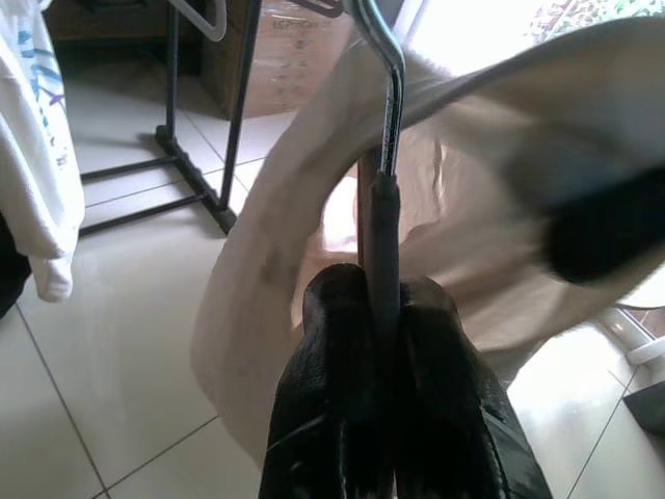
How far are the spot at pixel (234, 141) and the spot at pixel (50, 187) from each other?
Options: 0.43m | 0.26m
0.43m
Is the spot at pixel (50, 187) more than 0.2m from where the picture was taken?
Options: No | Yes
Yes
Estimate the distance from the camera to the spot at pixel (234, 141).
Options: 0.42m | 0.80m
0.80m
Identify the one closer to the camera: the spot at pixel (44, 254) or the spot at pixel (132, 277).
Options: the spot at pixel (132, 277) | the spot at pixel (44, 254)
the spot at pixel (44, 254)
